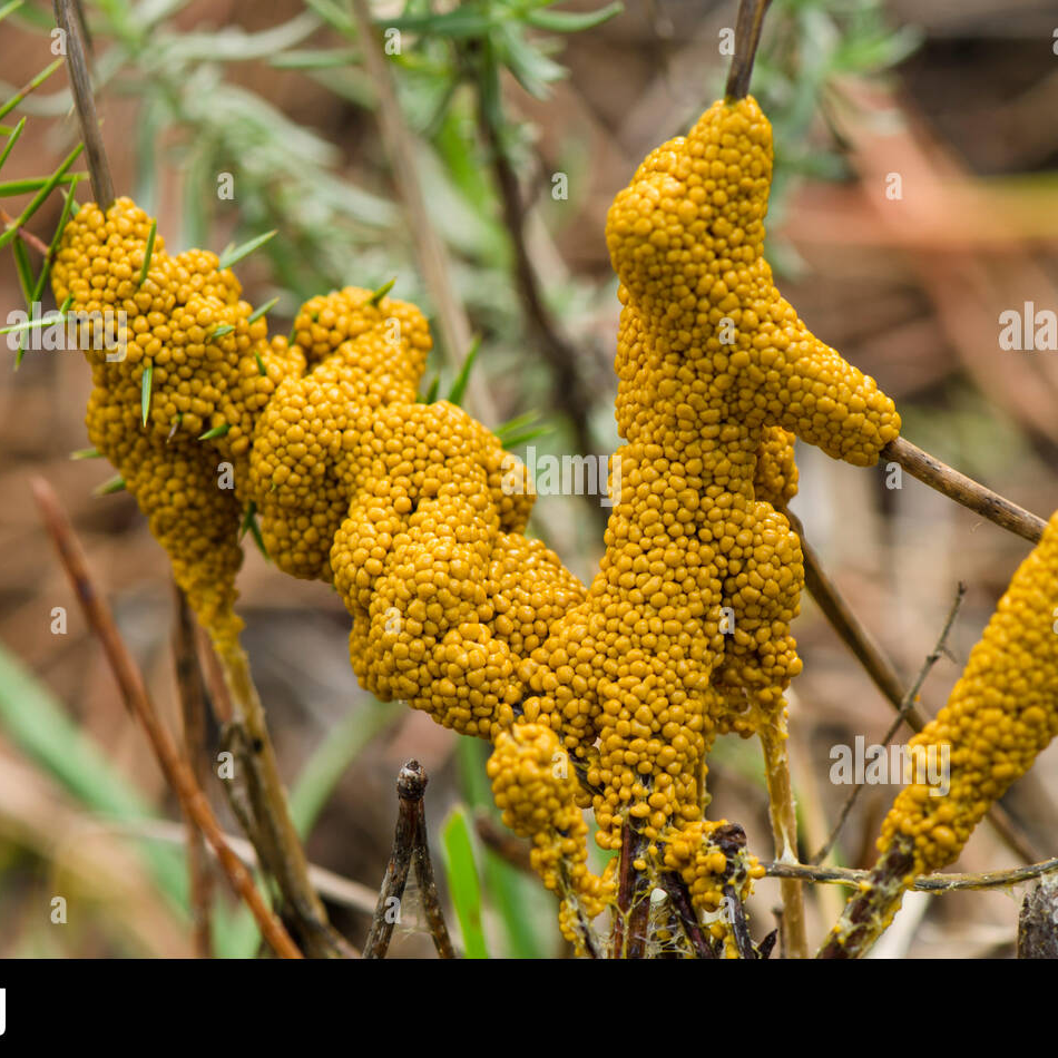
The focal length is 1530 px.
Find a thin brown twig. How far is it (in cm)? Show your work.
Location: (149, 716)
Endpoints: (36, 478), (284, 956)
Size in the image = √((284 − 36)² + (956 − 478)²) = 539 px
Actual size ≈ 3.8 cm
Distance = focal length × actual size / size in the image = 1530 × 3.8 / 539 = 10.8 cm
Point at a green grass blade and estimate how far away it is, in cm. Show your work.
Location: (463, 880)
Endpoints: (453, 807), (476, 957)
Size in the image = √((476 − 453)² + (957 − 807)²) = 152 px
Actual size ≈ 1.1 cm
Distance = focal length × actual size / size in the image = 1530 × 1.1 / 152 = 11.1 cm
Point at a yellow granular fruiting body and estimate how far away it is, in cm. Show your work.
Location: (695, 487)
Endpoints: (648, 840), (747, 105)
Size in the image = √((747 − 648)² + (840 − 105)²) = 742 px
Actual size ≈ 4.4 cm
Distance = focal length × actual size / size in the image = 1530 × 4.4 / 742 = 9.1 cm
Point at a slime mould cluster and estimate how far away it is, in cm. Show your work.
Location: (470, 516)
Endpoints: (54, 284), (789, 619)
Size in the image = √((789 − 54)² + (619 − 284)²) = 808 px
Actual size ≈ 4.8 cm
Distance = focal length × actual size / size in the image = 1530 × 4.8 / 808 = 9.1 cm
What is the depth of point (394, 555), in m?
0.092
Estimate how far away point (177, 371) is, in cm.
9.3
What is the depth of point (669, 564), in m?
0.090
